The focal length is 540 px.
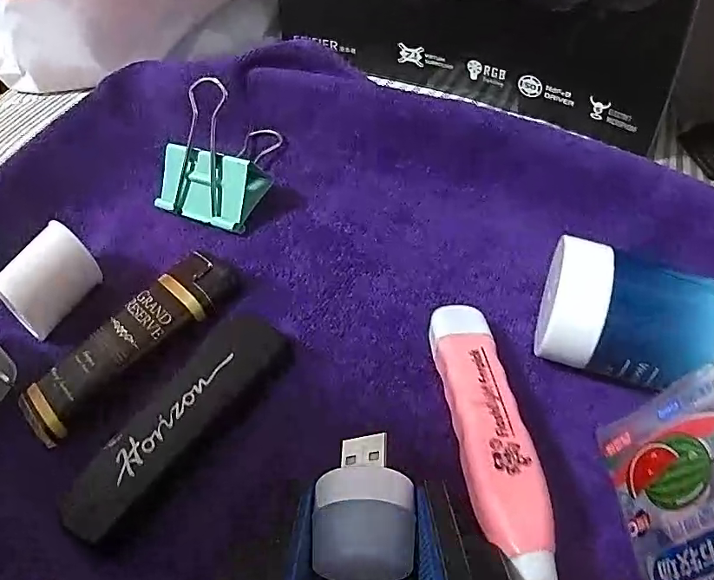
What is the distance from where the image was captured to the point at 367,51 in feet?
0.874

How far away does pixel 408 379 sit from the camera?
14.7cm

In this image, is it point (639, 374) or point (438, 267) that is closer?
point (639, 374)

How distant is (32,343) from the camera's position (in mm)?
162

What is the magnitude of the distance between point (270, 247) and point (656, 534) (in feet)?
0.482

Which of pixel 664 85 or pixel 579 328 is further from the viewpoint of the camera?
pixel 664 85

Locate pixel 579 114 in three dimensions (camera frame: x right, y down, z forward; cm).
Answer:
(10.6, -8.8, 23.3)

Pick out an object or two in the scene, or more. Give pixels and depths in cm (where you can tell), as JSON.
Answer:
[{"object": "towel", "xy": [440, 223], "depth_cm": 18.7}, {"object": "pink highlighter", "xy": [496, 457], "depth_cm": 10.9}, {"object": "small white USB light", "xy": [362, 526], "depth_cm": 10.3}, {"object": "clear candy bottle", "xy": [709, 526]}]

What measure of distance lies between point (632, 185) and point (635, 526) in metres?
0.114

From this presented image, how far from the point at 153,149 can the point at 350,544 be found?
18.8 cm

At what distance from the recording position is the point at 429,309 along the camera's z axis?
0.534 ft

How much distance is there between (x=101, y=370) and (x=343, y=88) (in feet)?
0.440

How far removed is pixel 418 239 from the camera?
0.182 metres

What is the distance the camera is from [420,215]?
0.623 feet

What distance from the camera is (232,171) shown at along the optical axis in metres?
0.183

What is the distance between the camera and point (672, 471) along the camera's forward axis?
3.89 inches

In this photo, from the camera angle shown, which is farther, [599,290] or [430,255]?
[430,255]

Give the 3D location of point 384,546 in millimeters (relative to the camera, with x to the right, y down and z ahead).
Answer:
(6, 53, 101)
